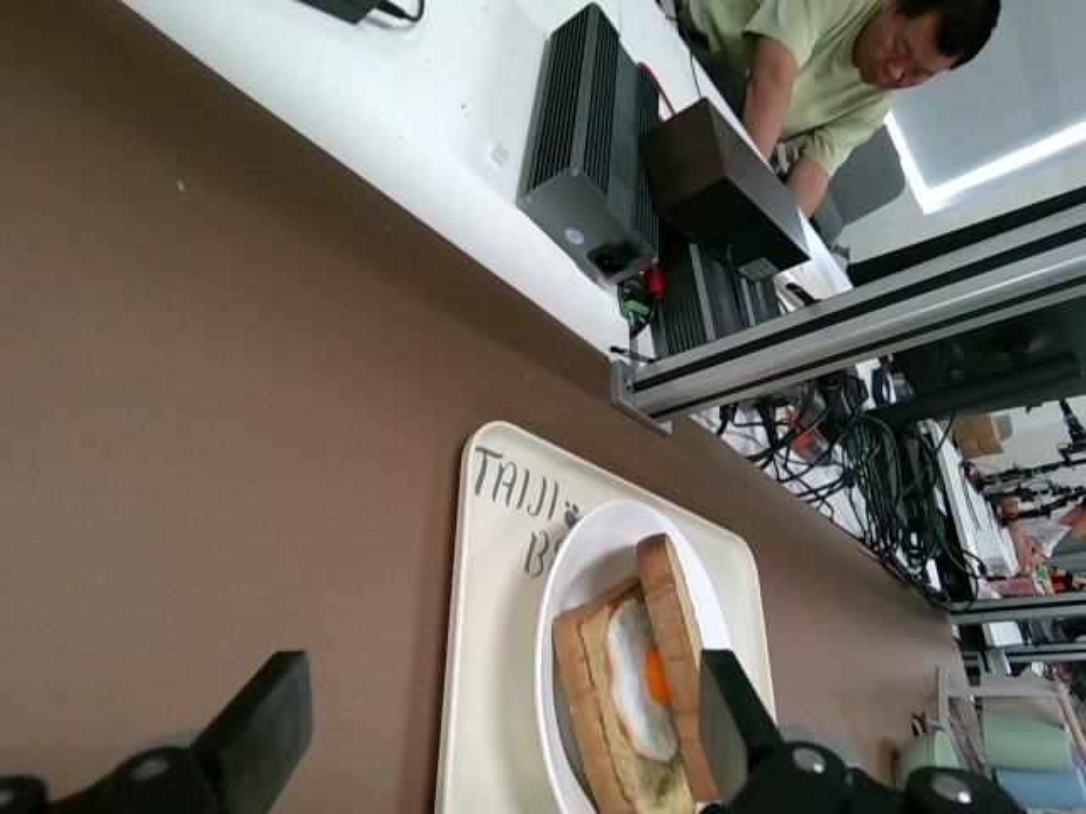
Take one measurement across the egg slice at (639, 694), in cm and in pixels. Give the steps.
Actual size ≈ 8.6 cm
Endpoints: (619, 607), (654, 759)
Size in the image = √((654 - 619)² + (759 - 607)²) = 156 px
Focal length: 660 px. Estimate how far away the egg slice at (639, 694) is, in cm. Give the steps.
Depth = focal length × actual size / size in the image = 660 × 8.6 / 156 = 36.4 cm
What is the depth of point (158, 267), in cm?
27.9
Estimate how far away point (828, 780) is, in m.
0.10
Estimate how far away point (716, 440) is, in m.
0.68
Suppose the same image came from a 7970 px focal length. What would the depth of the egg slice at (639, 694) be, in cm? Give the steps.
Depth = focal length × actual size / size in the image = 7970 × 8.6 / 156 = 439.4 cm
